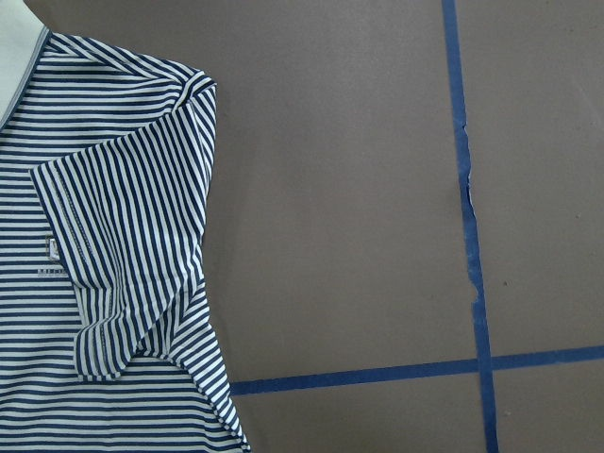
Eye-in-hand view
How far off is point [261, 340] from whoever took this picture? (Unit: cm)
31.8 centimetres.
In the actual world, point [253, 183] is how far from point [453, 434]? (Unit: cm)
23.4 centimetres.
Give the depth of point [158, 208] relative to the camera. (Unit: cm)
31.2 centimetres.
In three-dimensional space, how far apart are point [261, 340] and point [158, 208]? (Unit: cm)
12.1 centimetres.
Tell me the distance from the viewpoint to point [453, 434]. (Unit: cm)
31.6 centimetres.
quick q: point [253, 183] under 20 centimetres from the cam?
No.
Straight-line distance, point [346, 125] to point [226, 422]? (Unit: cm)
22.7 centimetres.
